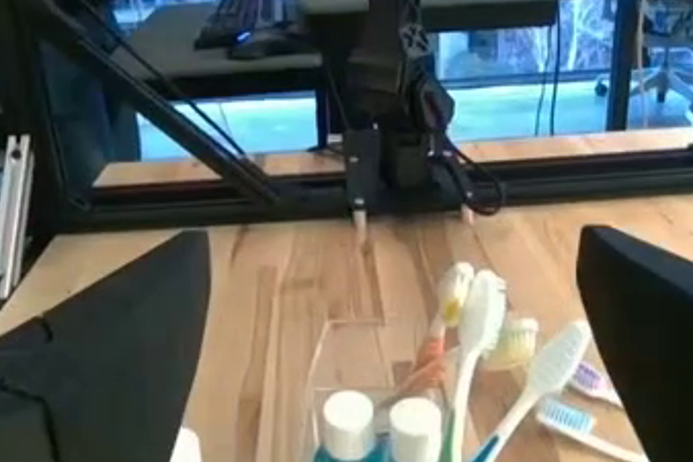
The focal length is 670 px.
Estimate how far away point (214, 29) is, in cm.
112.3
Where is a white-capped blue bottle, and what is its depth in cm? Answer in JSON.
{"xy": [351, 458], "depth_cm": 28.6}
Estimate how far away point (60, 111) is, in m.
0.639
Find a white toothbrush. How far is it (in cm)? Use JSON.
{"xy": [560, 415], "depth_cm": 39.1}
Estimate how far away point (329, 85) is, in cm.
103.2
